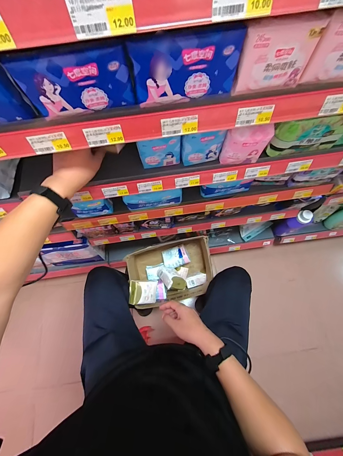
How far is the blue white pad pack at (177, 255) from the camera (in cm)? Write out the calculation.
Opposite edges: (163, 262), (187, 252)
Real span ≈ 12.8 cm
Apparent span = √((187 - 163)² + (262 - 252)²) = 26 px
Focal length ≈ 200 px
Depth = focal length · real span / apparent span = 200 · 12.8 / 26 = 98.5 cm
